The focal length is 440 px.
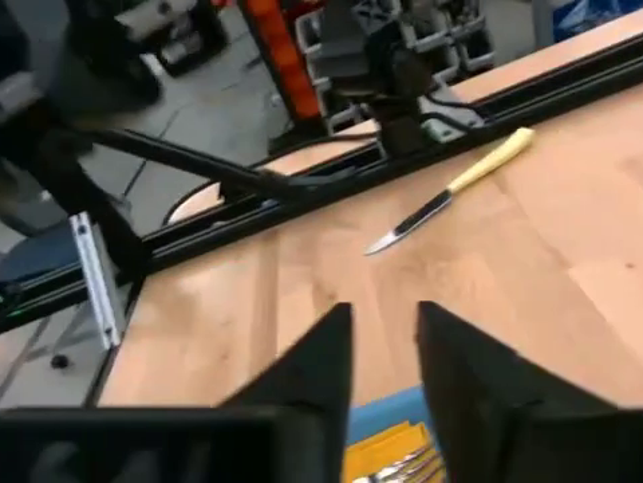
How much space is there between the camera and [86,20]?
0.179 metres

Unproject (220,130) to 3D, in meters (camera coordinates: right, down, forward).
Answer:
(-0.738, -0.813, 3.227)

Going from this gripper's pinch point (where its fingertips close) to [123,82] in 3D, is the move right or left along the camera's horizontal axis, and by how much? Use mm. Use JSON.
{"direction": "left", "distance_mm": 102}

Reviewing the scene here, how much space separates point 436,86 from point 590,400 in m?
0.472

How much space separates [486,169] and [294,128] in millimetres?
2123

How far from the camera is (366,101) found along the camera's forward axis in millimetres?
458

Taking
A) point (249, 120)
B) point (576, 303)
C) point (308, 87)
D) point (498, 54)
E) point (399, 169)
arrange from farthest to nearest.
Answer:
point (249, 120), point (308, 87), point (498, 54), point (399, 169), point (576, 303)

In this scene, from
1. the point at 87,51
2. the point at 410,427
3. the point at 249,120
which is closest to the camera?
the point at 87,51

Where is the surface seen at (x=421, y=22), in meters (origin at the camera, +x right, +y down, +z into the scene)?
(0.444, -0.970, 1.894)

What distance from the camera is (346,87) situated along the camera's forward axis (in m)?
0.437

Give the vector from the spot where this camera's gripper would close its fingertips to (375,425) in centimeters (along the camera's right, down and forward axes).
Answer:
(1.7, 9.2, 15.1)

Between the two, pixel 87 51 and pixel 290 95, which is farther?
pixel 290 95

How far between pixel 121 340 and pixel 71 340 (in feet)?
6.289

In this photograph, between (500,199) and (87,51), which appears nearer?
(87,51)

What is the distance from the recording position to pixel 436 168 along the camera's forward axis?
0.473m

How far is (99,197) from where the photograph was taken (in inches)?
19.43

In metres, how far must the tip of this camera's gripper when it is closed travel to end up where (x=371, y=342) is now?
0.231

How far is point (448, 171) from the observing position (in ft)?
1.514

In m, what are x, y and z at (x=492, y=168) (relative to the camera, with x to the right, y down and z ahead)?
(0.172, -0.074, 0.429)

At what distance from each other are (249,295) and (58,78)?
0.291 m

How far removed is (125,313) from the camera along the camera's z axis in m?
0.499

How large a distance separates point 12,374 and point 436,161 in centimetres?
234.5

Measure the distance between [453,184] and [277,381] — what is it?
15.64 inches

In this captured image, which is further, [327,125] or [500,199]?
[327,125]

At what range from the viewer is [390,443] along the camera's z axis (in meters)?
0.250

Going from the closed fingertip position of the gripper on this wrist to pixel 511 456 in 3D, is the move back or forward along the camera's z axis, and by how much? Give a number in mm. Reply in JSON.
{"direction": "back", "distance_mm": 51}

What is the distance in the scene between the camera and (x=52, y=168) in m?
0.458
